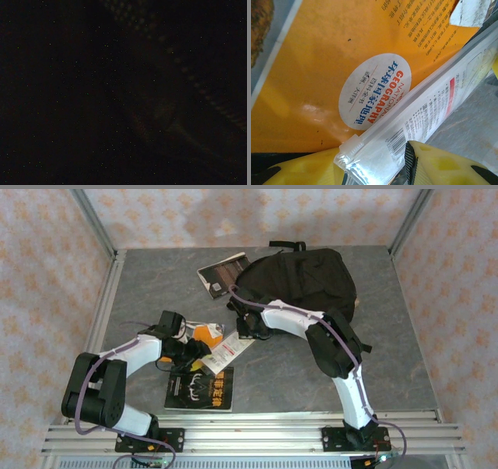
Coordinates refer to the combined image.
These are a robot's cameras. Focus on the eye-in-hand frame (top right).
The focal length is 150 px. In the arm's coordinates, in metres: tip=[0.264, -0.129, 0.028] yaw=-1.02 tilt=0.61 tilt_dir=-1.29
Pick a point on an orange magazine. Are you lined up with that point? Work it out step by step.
Orange magazine: at (324, 77)
Where the gripper would land if lowered vertically: (374, 149)
Gap right in the image ~ -0.017 m
Gap up in the image ~ 0.051 m
Image right, in the arm's axes = (cos(yaw), sin(yaw)) = (cos(-1.02), sin(-1.02)) = (0.523, -0.852)
Image up, in the arm's axes = (-sin(yaw), cos(yaw)) = (0.852, 0.523)
Move = gap right * image right + gap up * image up = -0.017 * (0.523, -0.852) + 0.051 * (0.852, 0.523) = (0.035, 0.041) m
Goal = tip + move = (0.264, -0.129) + (0.035, 0.041) = (0.299, -0.088) m
Length of the move = sqrt(0.035**2 + 0.041**2) = 0.054 m
Lined up (within 0.02 m)? 0.054 >= 0.02, so no
